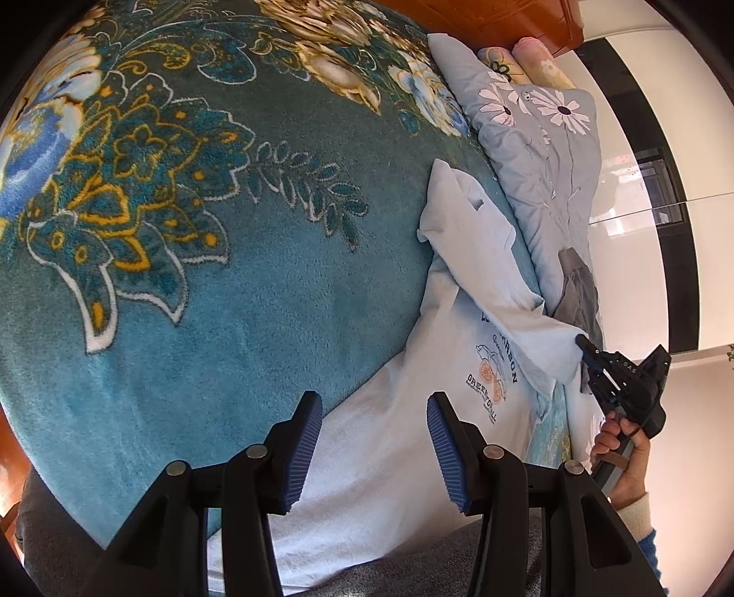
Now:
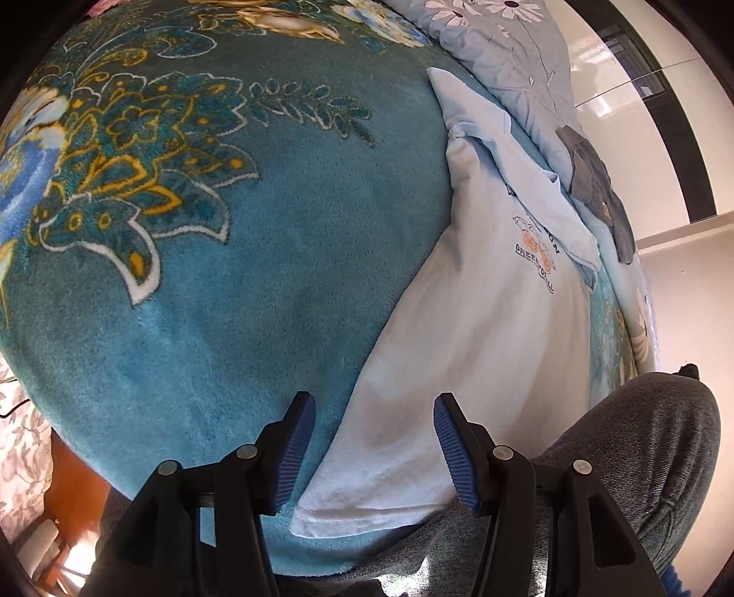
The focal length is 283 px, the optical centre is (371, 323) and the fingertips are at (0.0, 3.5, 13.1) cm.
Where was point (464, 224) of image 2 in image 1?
[412, 358]
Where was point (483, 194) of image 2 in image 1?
[448, 324]
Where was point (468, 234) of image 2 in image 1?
[412, 369]
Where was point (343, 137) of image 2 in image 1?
[328, 233]
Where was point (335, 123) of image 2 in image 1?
[325, 215]
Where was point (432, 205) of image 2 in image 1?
[391, 326]
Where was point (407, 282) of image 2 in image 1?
[336, 404]
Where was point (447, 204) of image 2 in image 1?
[408, 328]
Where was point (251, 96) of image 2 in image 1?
[256, 158]
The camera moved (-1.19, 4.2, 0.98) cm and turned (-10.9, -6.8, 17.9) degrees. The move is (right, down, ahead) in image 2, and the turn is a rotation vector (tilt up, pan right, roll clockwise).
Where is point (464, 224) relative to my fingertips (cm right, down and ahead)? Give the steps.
Match in image 1: (412, 358)
Lens distortion: too large to triangulate
Estimated depth ~ 17.1 cm
Right of the camera ~ 6.1 cm
Down from the camera ~ -6.5 cm
Offset = (right, down, depth) - fingertips = (6.1, -6.5, 17.1) - (0.0, 3.5, 13.1) = (6.1, -10.0, 4.0) cm
Between the fingers? no
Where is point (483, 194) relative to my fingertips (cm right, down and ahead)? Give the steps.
Match in image 1: (448, 324)
Lens distortion: too large to triangulate
Estimated depth ~ 21.8 cm
Right of the camera ~ 10.0 cm
Down from the camera ~ -11.5 cm
Offset = (right, down, depth) - fingertips = (10.0, -11.5, 21.8) - (0.0, 3.5, 13.1) = (10.0, -15.0, 8.7) cm
Between the fingers? no
